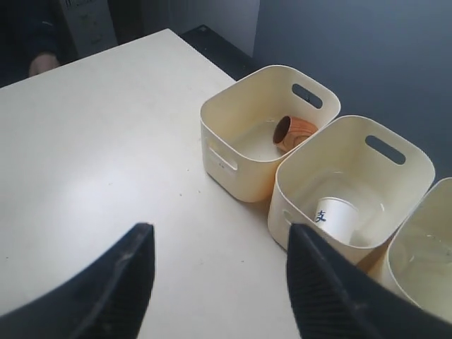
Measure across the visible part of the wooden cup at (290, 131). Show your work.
True size: about 7.7 cm
Edge pixels: (275, 143), (305, 120)
Size in pixels = sqrt((305 - 275)^2 + (143 - 120)^2) = 38 px
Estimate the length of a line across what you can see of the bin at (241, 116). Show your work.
True size: about 27.3 cm
Edge pixels: (213, 178), (300, 73)
Size in pixels = sqrt((300 - 213)^2 + (178 - 73)^2) = 136 px
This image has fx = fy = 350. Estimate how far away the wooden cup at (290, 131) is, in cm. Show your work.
Depth = focal length * true size / size in pixels = 350 * 7.7 / 38 = 70.9 cm
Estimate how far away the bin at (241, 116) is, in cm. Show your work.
Depth = focal length * true size / size in pixels = 350 * 27.3 / 136 = 70.3 cm
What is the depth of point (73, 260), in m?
0.571
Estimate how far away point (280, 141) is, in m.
0.712
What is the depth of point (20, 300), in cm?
52.6
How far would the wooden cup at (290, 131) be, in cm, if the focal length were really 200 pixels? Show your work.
Depth = focal length * true size / size in pixels = 200 * 7.7 / 38 = 40.5 cm
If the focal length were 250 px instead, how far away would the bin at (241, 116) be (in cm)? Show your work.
Depth = focal length * true size / size in pixels = 250 * 27.3 / 136 = 50.2 cm
